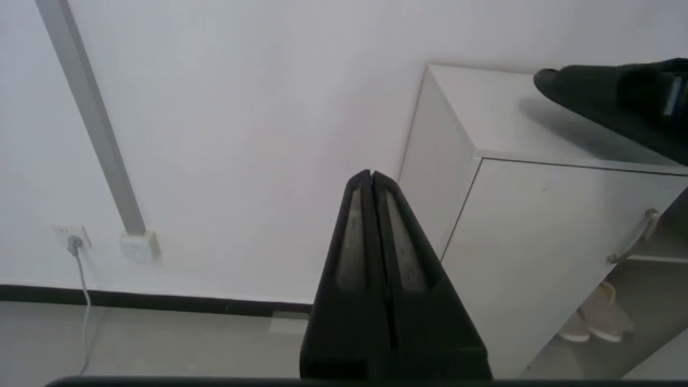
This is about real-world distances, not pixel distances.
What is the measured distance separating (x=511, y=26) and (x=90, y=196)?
927 mm

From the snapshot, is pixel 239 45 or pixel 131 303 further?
pixel 131 303

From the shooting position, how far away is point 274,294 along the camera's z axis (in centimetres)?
100.4

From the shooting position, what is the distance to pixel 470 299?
21.82 inches

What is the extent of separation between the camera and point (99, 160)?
70.5 cm

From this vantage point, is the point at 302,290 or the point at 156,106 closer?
the point at 156,106

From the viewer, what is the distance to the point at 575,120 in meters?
0.471

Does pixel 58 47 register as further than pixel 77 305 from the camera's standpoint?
No

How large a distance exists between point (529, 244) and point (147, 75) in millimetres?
692

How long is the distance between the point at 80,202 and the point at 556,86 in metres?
0.945

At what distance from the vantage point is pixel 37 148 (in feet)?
2.333

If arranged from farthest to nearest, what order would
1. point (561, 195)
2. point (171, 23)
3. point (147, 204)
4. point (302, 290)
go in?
point (302, 290)
point (147, 204)
point (171, 23)
point (561, 195)

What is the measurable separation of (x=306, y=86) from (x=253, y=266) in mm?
511

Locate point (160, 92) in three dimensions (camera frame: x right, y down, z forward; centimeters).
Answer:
(-33.7, -19.3, 65.0)

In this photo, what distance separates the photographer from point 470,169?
0.397 meters

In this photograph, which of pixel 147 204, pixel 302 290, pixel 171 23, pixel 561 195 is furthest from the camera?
pixel 302 290

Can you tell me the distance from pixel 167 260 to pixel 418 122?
0.726 metres

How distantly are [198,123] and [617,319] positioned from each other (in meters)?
0.992

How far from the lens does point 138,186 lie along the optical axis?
0.771m

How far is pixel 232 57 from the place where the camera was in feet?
2.026

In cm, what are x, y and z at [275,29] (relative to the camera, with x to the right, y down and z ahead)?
(-11.2, -28.4, 59.4)

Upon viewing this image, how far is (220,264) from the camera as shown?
36.52 inches

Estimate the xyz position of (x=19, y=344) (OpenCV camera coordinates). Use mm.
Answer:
(-857, 395, 924)
